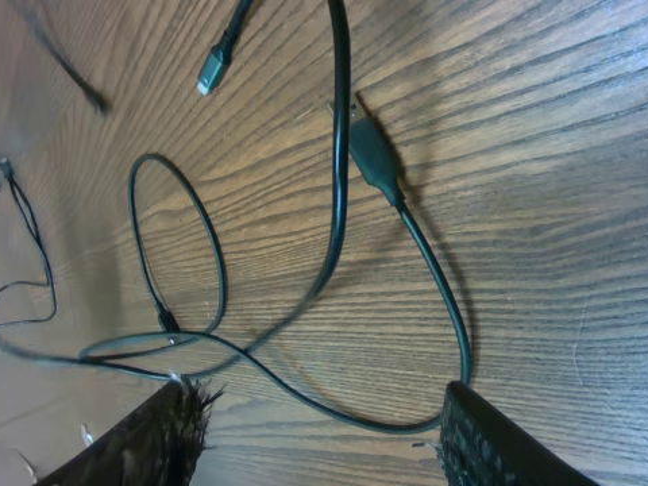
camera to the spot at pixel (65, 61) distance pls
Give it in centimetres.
Roughly 37.7 cm from the viewpoint.

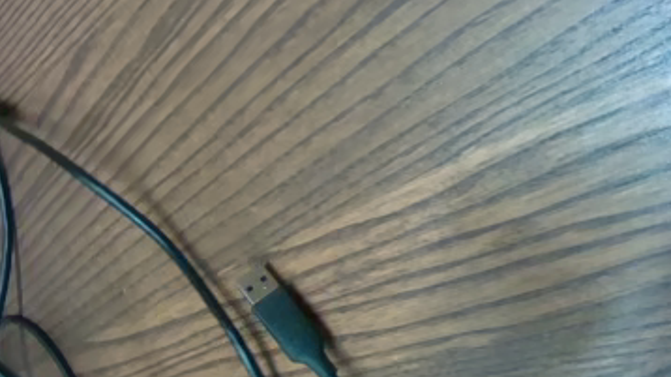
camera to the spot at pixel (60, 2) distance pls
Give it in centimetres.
Roughly 28.5 cm from the viewpoint.

